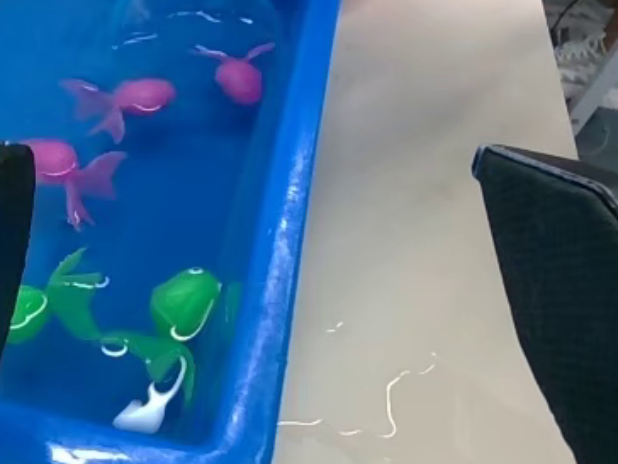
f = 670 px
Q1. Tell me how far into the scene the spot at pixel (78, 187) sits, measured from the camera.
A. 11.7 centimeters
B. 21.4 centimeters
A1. B

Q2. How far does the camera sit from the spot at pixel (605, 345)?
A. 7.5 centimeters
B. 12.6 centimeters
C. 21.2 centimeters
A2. A

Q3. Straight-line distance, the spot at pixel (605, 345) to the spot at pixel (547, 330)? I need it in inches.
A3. 0.4 inches

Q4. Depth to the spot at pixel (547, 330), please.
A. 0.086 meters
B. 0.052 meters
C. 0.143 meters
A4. A

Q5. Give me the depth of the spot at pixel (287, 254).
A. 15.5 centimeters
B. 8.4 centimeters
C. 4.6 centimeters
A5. A

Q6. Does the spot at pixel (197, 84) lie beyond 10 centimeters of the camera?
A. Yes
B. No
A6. A

